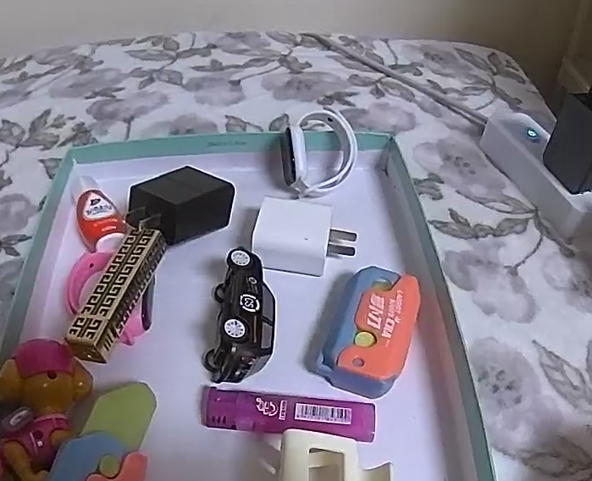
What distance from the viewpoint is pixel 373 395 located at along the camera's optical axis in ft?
0.806

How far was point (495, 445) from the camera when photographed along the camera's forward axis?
0.772ft

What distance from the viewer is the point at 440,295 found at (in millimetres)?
271

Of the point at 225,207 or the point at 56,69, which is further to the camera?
the point at 56,69

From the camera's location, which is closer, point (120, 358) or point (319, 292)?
point (120, 358)

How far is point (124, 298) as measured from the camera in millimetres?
243

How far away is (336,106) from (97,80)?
0.231m

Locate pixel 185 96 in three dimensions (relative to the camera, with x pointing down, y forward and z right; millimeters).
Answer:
(-130, 444, -94)

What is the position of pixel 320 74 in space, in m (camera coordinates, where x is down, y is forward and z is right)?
(-0.160, 0.483, 0.026)

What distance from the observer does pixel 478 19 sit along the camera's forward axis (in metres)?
0.565

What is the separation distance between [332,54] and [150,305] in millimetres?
353

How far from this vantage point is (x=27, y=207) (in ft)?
1.133

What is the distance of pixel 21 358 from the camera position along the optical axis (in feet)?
0.701

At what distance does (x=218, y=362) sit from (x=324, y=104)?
0.897 feet

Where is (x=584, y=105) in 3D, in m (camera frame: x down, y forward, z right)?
(-0.099, 0.302, 0.191)

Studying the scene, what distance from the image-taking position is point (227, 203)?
0.314 m

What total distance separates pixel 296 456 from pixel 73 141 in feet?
1.067

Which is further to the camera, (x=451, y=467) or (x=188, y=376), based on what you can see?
(x=188, y=376)

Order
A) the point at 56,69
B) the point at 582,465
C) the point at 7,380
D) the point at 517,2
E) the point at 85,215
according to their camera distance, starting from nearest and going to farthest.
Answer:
the point at 7,380 < the point at 582,465 < the point at 85,215 < the point at 56,69 < the point at 517,2

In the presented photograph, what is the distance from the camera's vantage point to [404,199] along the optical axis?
33.7 centimetres

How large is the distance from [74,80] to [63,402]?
374mm

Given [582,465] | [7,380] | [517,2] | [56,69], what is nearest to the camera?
[7,380]

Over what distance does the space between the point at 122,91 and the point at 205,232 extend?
22.9cm
